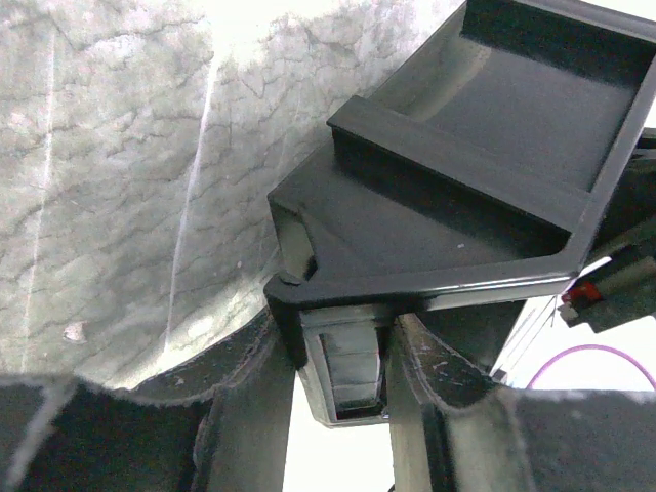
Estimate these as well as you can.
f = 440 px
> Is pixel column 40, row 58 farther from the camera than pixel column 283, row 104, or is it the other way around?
Pixel column 283, row 104, I'd say.
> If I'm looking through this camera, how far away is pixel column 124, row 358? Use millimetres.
The depth is 142 mm.
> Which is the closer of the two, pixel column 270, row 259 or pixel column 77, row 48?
Pixel column 77, row 48, by the look of it.
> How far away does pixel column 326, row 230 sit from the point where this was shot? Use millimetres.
That's 128 mm.
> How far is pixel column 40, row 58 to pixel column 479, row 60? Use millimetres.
It comes to 134 mm.
